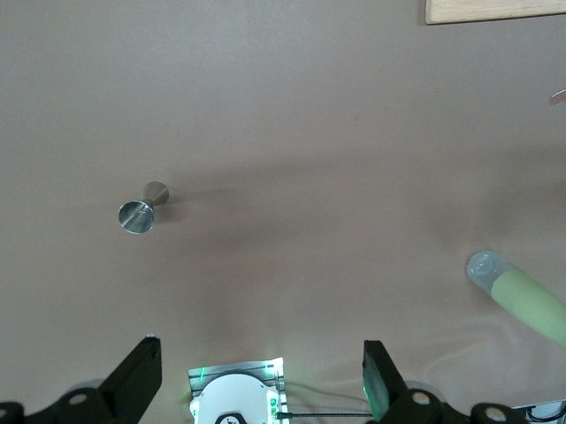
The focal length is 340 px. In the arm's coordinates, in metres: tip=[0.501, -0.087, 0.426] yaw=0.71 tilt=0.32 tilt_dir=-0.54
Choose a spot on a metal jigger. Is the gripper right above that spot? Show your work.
Metal jigger: pixel (136, 215)
Going straight down, the gripper lands at: (251, 155)
Error right in the picture ~ -0.161 m
Error up in the picture ~ -0.052 m
Picture right, in the arm's axes = (cos(yaw), sin(yaw)) = (cos(0.71), sin(0.71)) = (0.758, 0.652)
Picture up, in the arm's axes = (-sin(yaw), cos(yaw)) = (-0.652, 0.758)
Move = error right * picture right + error up * picture up = -0.161 * (0.758, 0.652) + (-0.052) * (-0.652, 0.758) = (-0.088, -0.144) m
Target = tip + move = (0.501, -0.087) + (-0.088, -0.144) = (0.413, -0.231) m
Length of the move = sqrt((-0.088)**2 + (-0.144)**2) = 0.169 m
Lined up (within 0.02 m)? 0.169 >= 0.02, so no
